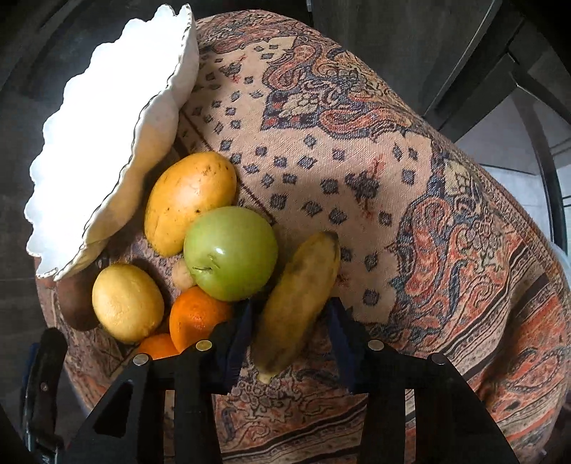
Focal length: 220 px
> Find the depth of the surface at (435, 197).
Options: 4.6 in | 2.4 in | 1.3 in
4.6 in
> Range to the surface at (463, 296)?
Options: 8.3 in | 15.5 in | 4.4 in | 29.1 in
4.4 in
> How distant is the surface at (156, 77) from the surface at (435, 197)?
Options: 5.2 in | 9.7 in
9.7 in
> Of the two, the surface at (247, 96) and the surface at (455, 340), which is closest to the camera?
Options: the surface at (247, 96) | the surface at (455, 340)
the surface at (455, 340)
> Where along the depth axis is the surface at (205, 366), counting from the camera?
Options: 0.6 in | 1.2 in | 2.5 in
2.5 in
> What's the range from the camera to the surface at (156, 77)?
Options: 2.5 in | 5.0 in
5.0 in
